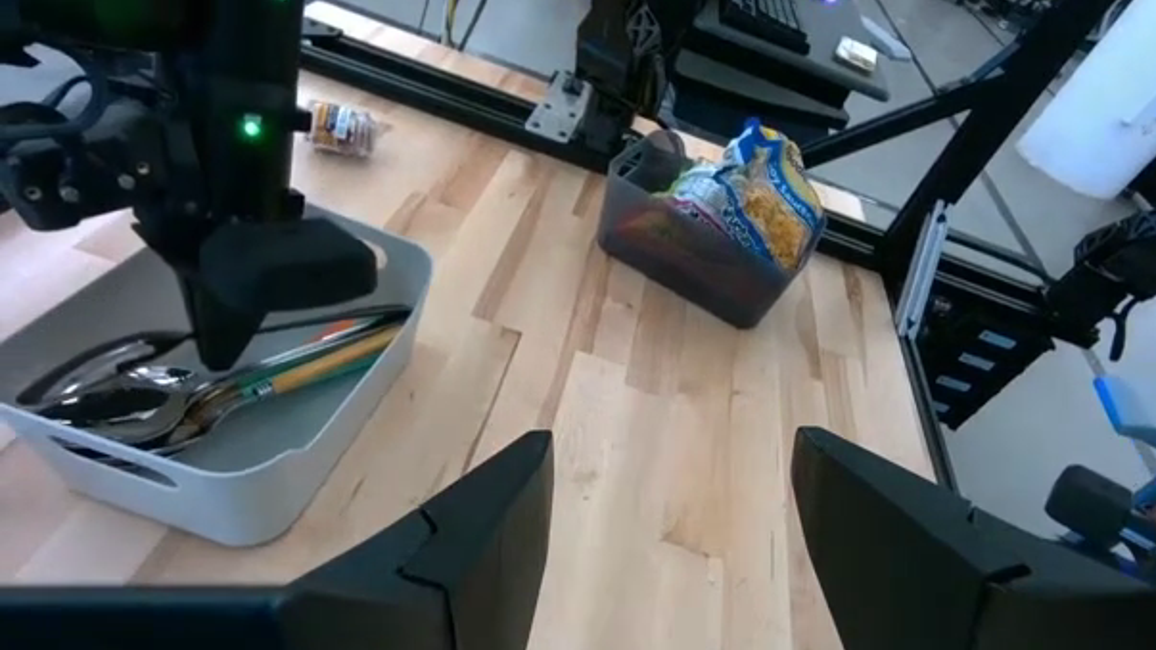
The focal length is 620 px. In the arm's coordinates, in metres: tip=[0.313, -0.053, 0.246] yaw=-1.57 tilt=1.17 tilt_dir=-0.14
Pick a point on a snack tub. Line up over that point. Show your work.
Snack tub: at (714, 221)
Spot straight below the gripper: below the picture
Offset right in the picture ~ 0.128 m
Offset up in the picture ~ 0.389 m
Picture right, in the arm's axes = (cos(yaw), sin(yaw)) = (cos(-1.57), sin(-1.57)) = (0.001, -1.000)
Picture up, in the arm's axes = (-sin(yaw), cos(yaw)) = (1.000, 0.001)
Move = offset right * picture right + offset up * picture up = 0.128 * (0.001, -1.000) + 0.389 * (1.000, 0.001) = (0.389, -0.128) m
Target = tip + move = (0.313, -0.053) + (0.389, -0.128) = (0.702, -0.181) m
Length of the move = sqrt(0.389**2 + (-0.128)**2) = 0.410 m
Already lined up (within 0.02 m)? 0.410 >= 0.02, so no
